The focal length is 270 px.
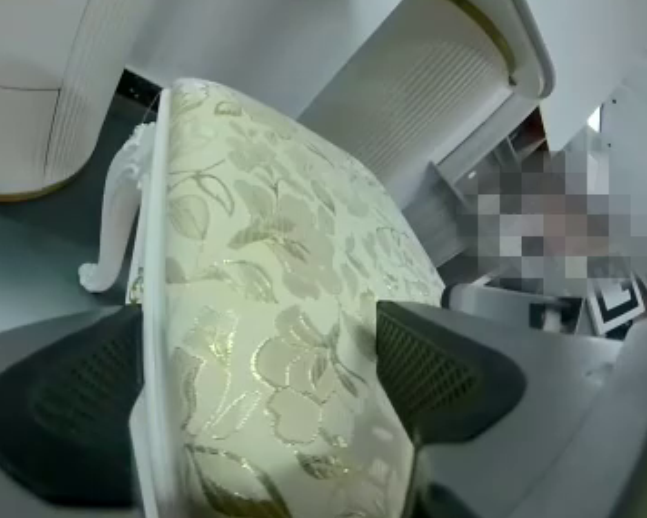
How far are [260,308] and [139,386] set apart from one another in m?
0.049

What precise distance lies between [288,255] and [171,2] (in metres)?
0.819

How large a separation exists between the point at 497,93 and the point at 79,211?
34.71 inches

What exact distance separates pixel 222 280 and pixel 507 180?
6.325ft

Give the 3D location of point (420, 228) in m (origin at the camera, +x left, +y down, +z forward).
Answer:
(-0.495, -0.141, 1.415)

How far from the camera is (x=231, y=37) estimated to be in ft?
1.888

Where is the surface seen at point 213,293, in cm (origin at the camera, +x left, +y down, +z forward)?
(3.5, 1.3, 8.8)

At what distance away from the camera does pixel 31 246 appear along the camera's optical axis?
1.024ft

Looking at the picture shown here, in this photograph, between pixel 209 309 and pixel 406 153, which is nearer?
pixel 209 309

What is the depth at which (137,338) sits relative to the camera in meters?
0.077

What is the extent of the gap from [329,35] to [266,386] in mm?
905

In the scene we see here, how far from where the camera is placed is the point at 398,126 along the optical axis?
504 millimetres

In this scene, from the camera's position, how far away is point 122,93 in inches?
23.78

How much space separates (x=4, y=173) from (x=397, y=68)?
0.724m

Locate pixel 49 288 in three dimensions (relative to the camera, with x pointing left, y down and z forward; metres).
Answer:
(0.425, 0.081, 0.322)

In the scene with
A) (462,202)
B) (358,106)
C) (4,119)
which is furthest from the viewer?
(462,202)

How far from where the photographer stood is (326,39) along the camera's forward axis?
663 millimetres

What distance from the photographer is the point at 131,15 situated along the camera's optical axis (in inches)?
8.21

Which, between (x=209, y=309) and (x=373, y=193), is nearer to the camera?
(x=209, y=309)

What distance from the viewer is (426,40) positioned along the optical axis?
0.397 m

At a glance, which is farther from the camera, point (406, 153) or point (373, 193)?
point (406, 153)

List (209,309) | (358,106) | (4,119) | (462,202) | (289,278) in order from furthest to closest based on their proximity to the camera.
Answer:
(462,202) > (358,106) > (4,119) > (289,278) > (209,309)

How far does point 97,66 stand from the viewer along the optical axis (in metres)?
0.232
